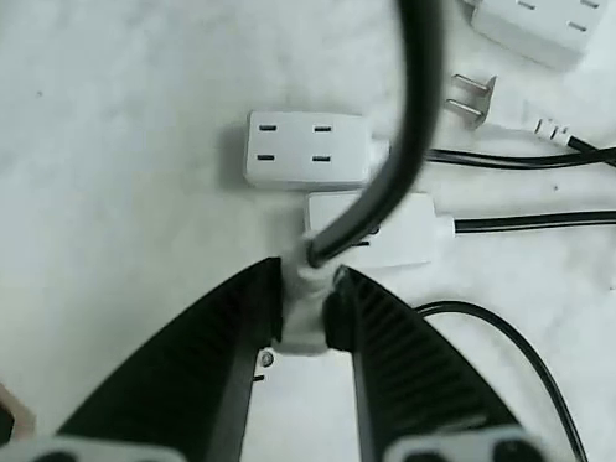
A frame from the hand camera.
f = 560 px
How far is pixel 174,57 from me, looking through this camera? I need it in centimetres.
Roughly 25.0 cm
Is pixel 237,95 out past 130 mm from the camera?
Yes
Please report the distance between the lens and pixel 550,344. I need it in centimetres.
Roughly 21.1 cm
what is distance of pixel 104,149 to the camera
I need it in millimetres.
Roughly 244 mm
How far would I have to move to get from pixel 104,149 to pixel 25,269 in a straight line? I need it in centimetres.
Roughly 5.9 cm
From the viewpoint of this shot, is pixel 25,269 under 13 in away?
Yes
